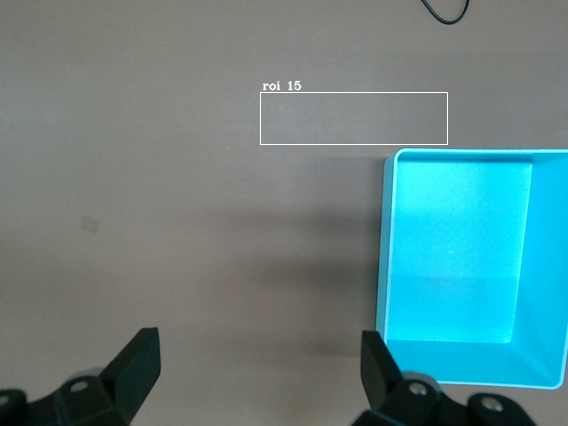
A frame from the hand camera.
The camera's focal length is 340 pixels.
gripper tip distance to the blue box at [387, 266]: 35.1 cm.
